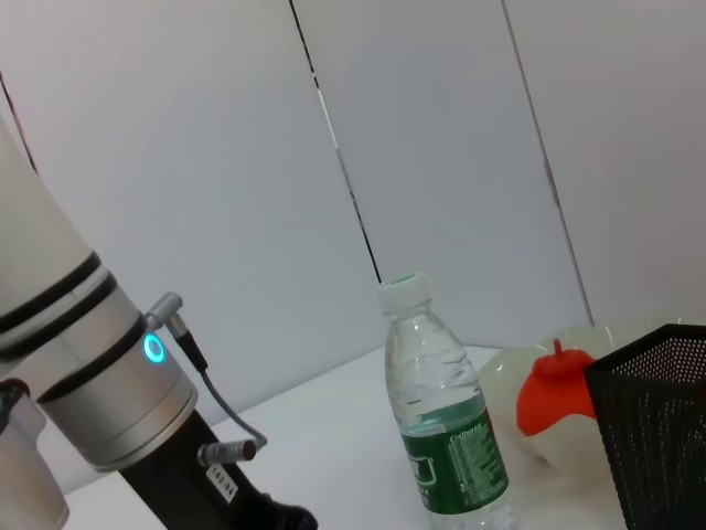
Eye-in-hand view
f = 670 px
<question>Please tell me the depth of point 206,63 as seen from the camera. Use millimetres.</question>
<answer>920mm</answer>
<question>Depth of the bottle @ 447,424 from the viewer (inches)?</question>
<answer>16.4in</answer>
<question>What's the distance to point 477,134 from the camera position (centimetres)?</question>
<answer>73.4cm</answer>
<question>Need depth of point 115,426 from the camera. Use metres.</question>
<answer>0.315m</answer>
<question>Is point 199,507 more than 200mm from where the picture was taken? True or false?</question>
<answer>True</answer>
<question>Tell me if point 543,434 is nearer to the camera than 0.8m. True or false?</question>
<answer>True</answer>
